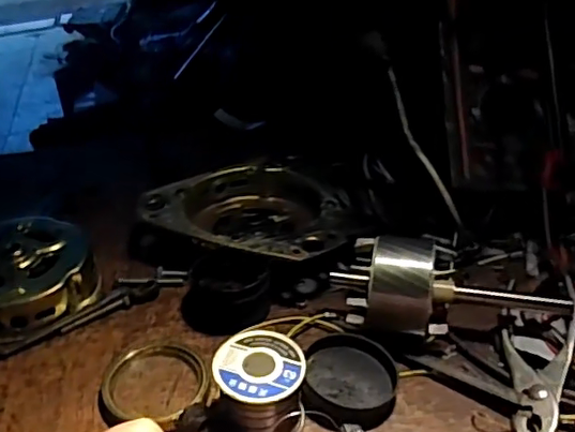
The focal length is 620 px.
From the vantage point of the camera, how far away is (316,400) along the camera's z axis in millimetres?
374

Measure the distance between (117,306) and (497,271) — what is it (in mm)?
289

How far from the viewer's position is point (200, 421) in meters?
0.35

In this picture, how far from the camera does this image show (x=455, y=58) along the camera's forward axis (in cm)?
52.8

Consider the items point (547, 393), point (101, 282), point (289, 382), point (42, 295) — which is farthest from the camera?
point (101, 282)

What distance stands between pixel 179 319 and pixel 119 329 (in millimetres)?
44

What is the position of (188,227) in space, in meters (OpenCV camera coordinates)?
(-0.077, 0.009, 0.475)

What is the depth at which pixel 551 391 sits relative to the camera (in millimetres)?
379

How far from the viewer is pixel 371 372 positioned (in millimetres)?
403

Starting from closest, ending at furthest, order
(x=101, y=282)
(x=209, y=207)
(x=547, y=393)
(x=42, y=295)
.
(x=547, y=393) → (x=42, y=295) → (x=101, y=282) → (x=209, y=207)

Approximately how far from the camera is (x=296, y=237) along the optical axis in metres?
0.46

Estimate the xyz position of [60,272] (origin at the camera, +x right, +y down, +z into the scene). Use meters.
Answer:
(-0.169, 0.042, 0.446)

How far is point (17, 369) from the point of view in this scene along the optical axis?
407 mm

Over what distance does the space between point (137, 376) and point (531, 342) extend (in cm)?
25.6

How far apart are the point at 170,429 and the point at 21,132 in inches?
102.84

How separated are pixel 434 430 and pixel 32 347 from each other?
27.3cm

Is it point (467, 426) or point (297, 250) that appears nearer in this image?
point (467, 426)

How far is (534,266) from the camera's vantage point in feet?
1.59

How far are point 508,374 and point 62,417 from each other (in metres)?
0.28

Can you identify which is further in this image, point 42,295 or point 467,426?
point 42,295

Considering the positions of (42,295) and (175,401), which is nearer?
(175,401)

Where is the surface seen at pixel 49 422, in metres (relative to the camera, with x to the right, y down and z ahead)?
(-0.149, 0.129, 0.373)

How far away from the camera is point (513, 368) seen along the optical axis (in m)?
0.40
